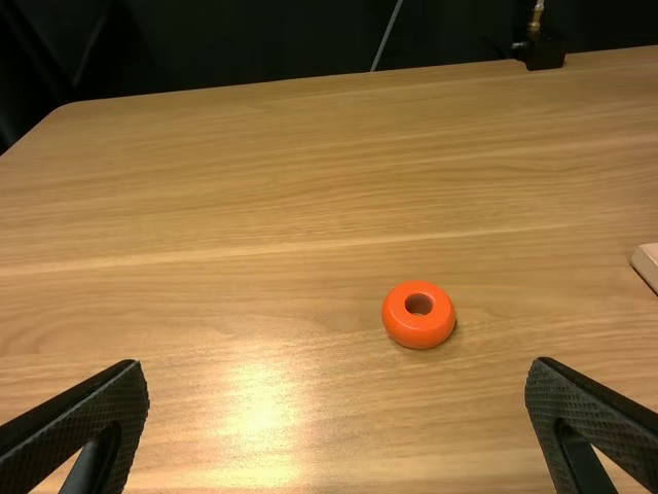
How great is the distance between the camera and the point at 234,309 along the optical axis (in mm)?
274

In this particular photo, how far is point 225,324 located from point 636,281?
27.1 centimetres

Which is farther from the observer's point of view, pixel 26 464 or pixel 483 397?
pixel 483 397

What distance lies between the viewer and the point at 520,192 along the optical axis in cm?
33.9

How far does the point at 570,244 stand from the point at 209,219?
28.7 centimetres

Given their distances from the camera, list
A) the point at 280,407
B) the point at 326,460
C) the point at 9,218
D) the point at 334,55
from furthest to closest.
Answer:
the point at 334,55
the point at 9,218
the point at 280,407
the point at 326,460

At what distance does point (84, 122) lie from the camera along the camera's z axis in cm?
52.7

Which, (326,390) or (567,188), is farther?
(567,188)

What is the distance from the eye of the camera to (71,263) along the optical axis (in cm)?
32.4

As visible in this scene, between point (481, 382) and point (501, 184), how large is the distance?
0.194m

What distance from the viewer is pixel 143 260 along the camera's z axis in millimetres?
318

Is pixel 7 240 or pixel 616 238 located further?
pixel 7 240

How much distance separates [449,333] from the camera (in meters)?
0.244

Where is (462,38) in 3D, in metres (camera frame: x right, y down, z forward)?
(0.200, -0.318, 0.614)

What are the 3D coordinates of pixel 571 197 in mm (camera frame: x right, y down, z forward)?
(197, -40, 329)

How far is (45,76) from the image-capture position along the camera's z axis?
580mm

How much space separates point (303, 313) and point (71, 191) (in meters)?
0.298

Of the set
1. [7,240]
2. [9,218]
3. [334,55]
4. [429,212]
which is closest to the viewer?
[429,212]

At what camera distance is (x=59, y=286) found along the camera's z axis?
306 mm

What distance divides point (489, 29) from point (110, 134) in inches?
22.00

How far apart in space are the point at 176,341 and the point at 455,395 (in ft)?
0.570

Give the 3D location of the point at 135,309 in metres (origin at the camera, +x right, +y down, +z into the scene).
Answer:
(-0.139, 0.045, 0.282)

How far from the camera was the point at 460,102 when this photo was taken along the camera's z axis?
47.3cm
